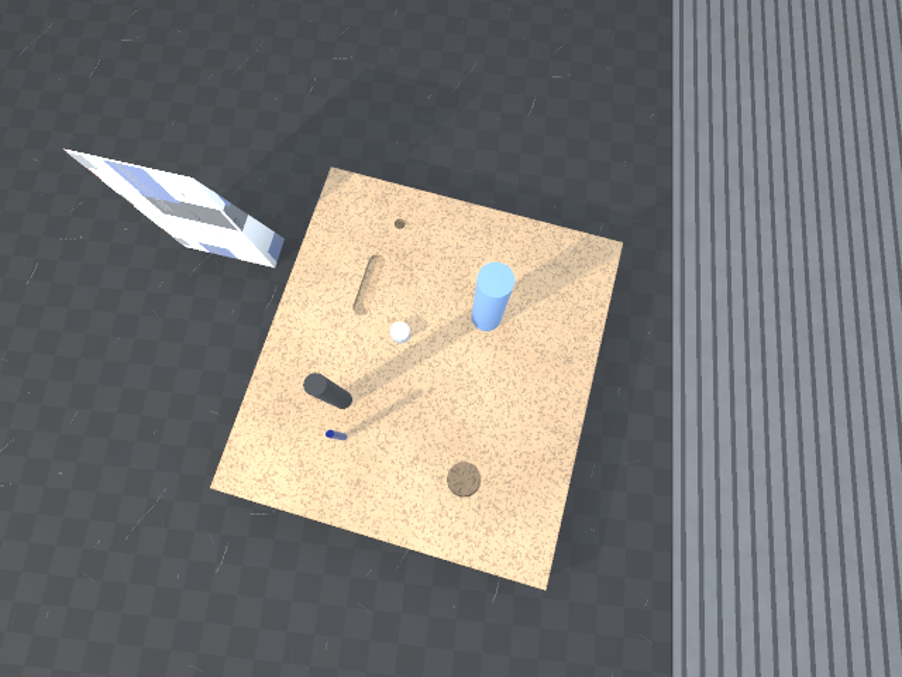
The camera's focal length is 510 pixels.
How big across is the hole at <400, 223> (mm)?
Roughly 7 mm.

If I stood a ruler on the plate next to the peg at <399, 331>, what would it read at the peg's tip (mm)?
Roughly 8 mm.

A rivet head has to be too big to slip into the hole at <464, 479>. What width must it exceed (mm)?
Roughly 20 mm.

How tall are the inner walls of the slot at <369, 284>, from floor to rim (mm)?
Roughly 5 mm.

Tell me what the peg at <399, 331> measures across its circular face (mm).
Roughly 12 mm.

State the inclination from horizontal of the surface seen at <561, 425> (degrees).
Roughly 0°.

